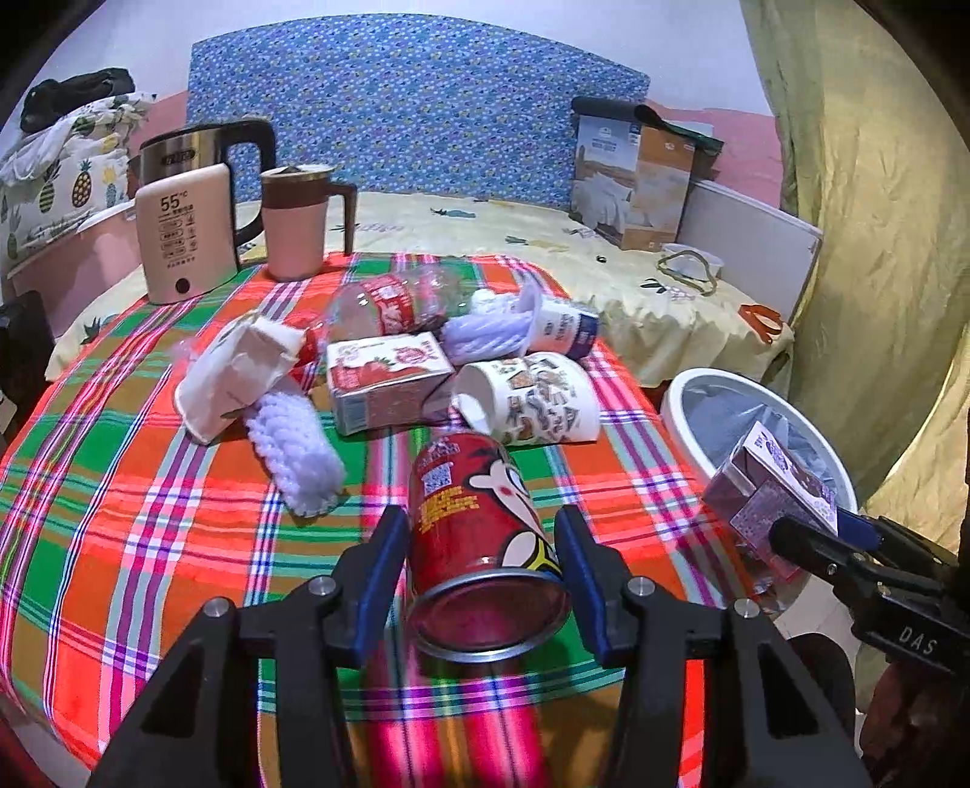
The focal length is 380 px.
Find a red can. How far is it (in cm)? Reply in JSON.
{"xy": [486, 592], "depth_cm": 9.5}
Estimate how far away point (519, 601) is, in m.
0.099
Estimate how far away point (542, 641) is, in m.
0.110
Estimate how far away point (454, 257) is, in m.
0.480
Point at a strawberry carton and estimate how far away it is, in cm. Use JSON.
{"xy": [382, 381], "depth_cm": 20.1}
